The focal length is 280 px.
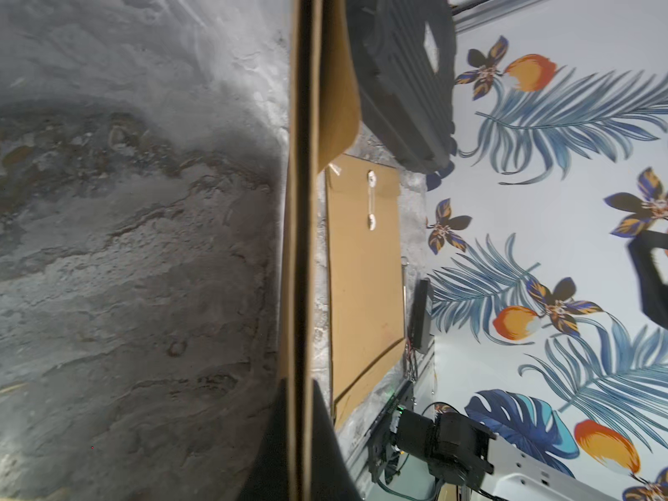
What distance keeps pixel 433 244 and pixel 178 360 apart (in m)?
0.73

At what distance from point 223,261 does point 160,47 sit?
150 millimetres

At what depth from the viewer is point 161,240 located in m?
0.18

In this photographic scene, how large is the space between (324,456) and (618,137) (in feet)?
2.64

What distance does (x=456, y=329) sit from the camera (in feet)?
2.63

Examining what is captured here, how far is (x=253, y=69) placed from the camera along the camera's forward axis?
0.24 meters

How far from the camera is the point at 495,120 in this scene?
2.305 ft

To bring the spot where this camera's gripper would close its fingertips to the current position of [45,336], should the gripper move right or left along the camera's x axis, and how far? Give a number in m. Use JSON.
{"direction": "left", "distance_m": 0.141}

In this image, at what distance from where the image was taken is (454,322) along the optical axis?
2.636 feet

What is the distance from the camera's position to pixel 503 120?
0.69 meters

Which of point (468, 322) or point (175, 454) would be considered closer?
point (175, 454)

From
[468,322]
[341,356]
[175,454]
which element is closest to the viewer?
[175,454]

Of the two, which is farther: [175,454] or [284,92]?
[284,92]

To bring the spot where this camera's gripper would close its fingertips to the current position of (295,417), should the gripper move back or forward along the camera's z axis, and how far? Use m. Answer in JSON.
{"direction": "back", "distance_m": 0.021}

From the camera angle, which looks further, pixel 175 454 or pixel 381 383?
pixel 381 383

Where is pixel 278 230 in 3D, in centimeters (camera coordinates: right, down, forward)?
(-5.7, -2.0, 27.8)

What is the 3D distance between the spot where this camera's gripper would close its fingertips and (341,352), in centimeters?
30.7

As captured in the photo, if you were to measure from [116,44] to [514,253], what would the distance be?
79.5 centimetres

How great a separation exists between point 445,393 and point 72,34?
37.74 inches

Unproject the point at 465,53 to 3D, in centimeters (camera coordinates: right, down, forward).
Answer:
(32.1, -46.0, 71.8)

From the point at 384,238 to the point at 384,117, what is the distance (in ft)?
0.62

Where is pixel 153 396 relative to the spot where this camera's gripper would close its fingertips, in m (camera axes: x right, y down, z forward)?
(-0.113, 0.048, 0.086)

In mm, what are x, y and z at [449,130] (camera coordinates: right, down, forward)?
(211, -212, 544)

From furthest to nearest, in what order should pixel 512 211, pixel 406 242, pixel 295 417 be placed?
1. pixel 512 211
2. pixel 406 242
3. pixel 295 417

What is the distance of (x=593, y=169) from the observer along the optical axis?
0.62m

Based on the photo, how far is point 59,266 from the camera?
0.14 meters

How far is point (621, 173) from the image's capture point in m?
0.60
